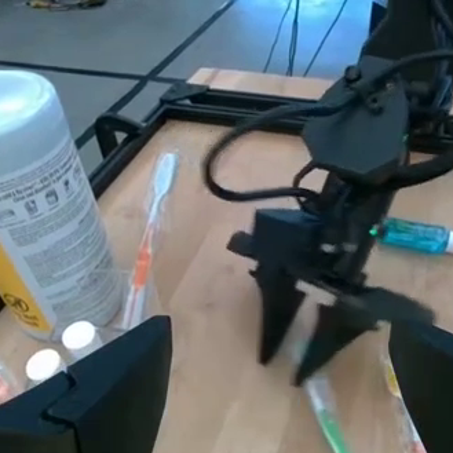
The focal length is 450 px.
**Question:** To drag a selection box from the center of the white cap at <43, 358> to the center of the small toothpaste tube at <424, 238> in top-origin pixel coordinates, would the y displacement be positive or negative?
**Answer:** negative

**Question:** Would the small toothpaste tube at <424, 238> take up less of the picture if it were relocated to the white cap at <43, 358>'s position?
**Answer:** no

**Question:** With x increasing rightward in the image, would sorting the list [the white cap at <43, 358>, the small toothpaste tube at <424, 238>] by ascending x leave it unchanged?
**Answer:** yes

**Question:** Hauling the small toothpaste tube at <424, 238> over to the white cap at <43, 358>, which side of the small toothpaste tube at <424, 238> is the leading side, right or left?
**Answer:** left

